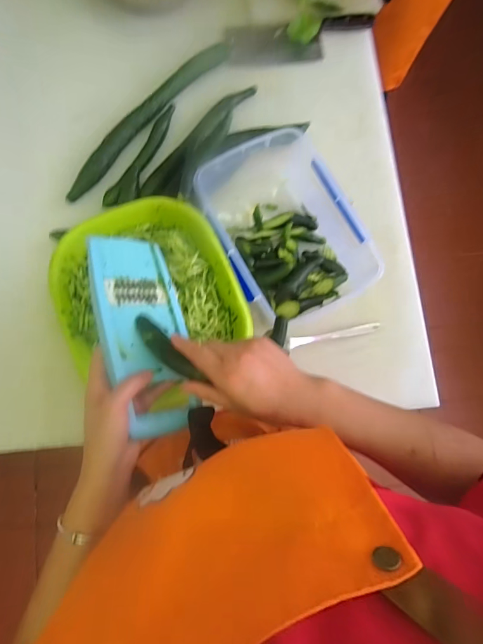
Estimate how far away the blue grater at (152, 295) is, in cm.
45.8
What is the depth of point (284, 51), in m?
0.736
